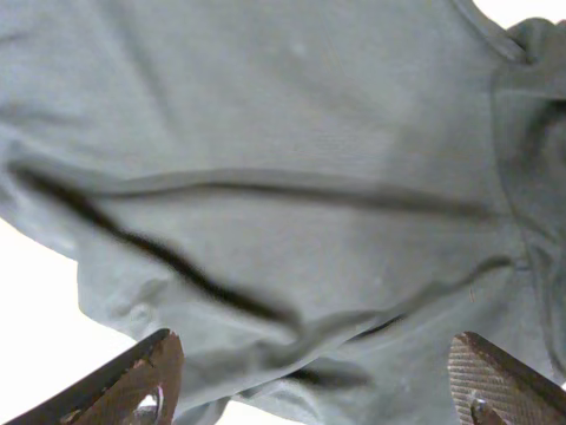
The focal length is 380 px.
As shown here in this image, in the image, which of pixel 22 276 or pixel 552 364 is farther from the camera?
pixel 22 276

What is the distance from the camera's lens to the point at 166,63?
24.2cm

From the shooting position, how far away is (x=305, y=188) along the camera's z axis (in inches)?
9.15

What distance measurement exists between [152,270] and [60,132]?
0.424 ft

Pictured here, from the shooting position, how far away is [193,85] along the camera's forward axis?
240mm

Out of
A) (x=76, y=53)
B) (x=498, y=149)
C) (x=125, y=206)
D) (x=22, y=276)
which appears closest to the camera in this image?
(x=498, y=149)

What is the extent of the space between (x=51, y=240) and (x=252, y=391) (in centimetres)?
22.9

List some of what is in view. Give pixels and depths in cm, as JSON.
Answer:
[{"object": "creased fabric", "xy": [294, 202], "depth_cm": 24.0}]

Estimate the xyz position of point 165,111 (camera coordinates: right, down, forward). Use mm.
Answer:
(-76, -66, 258)

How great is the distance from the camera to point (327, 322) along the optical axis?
0.267 m

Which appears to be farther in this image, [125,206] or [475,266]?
[125,206]

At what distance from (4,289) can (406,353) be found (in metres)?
0.452

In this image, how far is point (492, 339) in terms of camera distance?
0.215m

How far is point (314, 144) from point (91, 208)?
0.688 ft

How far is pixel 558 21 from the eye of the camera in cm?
14.7

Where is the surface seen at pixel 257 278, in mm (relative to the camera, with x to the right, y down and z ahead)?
(-17, 47, 279)

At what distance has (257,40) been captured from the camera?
21.0 centimetres

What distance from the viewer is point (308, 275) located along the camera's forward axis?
0.258m
